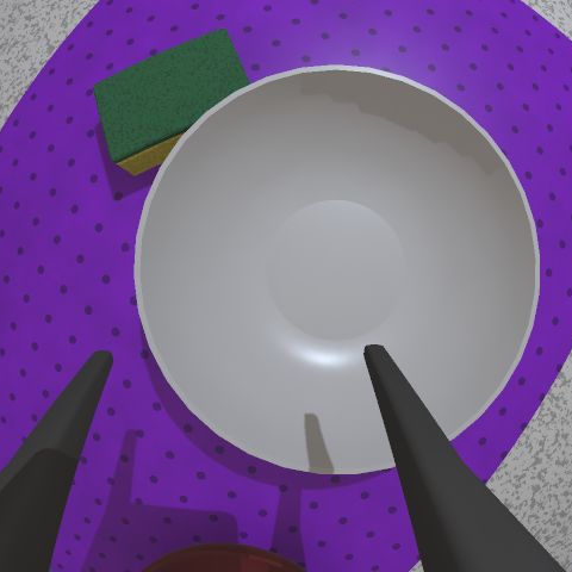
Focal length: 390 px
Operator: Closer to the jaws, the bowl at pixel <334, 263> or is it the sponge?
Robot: The bowl
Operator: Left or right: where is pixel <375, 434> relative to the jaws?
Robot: Right
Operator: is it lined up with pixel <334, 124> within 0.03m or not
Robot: No
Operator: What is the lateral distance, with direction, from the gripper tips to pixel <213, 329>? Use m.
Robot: Left 0.017m
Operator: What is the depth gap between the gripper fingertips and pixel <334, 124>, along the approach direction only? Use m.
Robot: Approximately 0.112m
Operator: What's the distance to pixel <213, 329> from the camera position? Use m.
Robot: Approximately 0.200m
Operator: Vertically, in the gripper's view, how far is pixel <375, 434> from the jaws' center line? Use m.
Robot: Down 0.074m
